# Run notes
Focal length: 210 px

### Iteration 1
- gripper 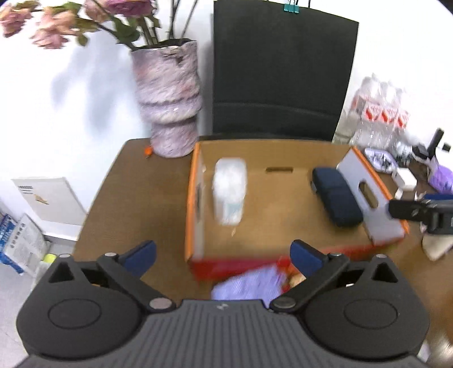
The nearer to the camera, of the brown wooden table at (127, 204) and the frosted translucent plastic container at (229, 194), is the frosted translucent plastic container.
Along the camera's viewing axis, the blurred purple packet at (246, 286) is 0.219 m out.

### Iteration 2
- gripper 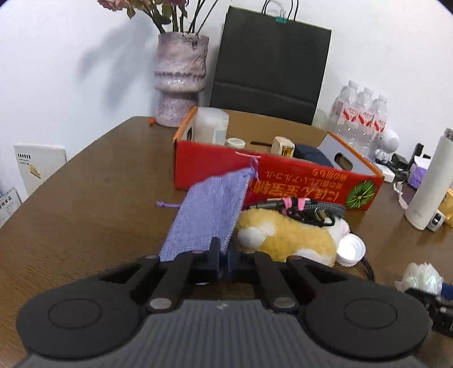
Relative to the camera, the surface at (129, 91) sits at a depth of 0.553 m.
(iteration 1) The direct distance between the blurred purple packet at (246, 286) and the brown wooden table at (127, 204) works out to 0.257 m.
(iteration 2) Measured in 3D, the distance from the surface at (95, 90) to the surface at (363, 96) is 0.850 m.
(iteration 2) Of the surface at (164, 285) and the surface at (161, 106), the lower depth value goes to the surface at (164, 285).
